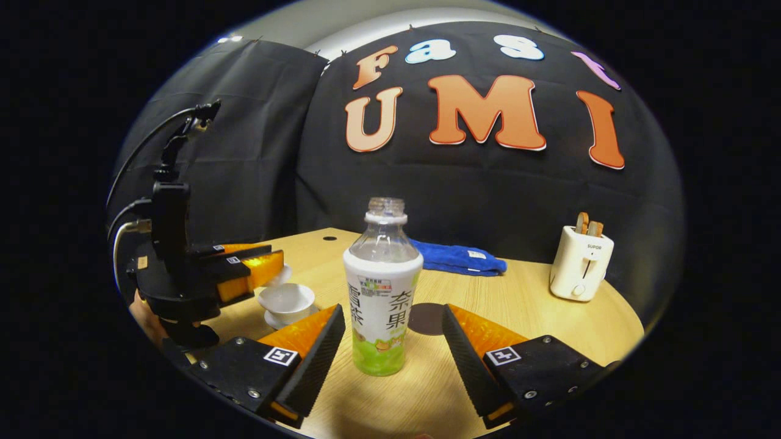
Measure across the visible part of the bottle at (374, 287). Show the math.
Real span ≈ 5.1 cm
Endpoints: (348, 290), (417, 283)
Apparent span = √((417 − 348)² + (290 − 283)²) = 69 px
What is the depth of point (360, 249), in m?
0.135
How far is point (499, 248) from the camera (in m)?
0.480
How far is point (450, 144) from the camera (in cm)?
48.5
